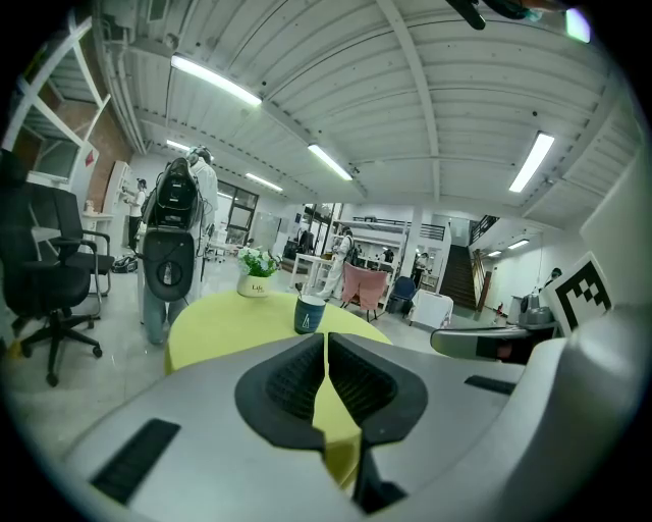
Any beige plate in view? No
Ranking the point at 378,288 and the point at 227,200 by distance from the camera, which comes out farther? The more distant is the point at 227,200.
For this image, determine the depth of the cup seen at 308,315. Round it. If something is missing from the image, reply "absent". About 0.4 m from the camera.
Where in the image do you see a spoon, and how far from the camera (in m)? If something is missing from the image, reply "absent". absent
